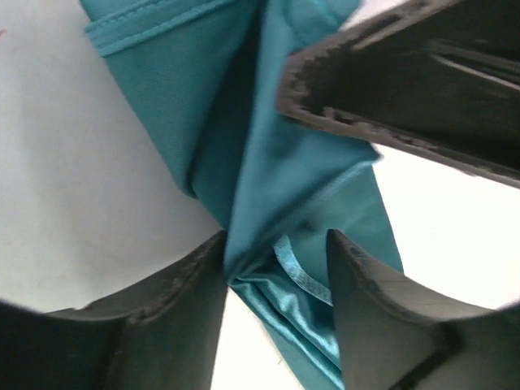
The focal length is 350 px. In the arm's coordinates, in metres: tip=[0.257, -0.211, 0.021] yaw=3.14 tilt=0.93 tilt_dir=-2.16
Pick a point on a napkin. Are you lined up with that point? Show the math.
Napkin: pixel (254, 154)
Going straight down, the gripper lands at: (252, 231)
Gap right in the image ≈ -0.023 m
Gap up in the image ≈ 0.036 m
Image right, in the arm's axes = (cos(yaw), sin(yaw)) = (cos(3.14), sin(3.14)) = (-1.000, 0.002)
Image up, in the arm's axes = (-sin(yaw), cos(yaw)) = (-0.002, -1.000)
Move = gap right × image right + gap up × image up = -0.023 × (-1.000, 0.002) + 0.036 × (-0.002, -1.000) = (0.023, -0.036) m
Goal = tip + move = (0.257, -0.211) + (0.023, -0.036) = (0.280, -0.247) m
Length of the move = √(0.023² + (-0.036)²) = 0.043 m
Lined up (within 0.02 m)? 0.043 ≥ 0.02, so no
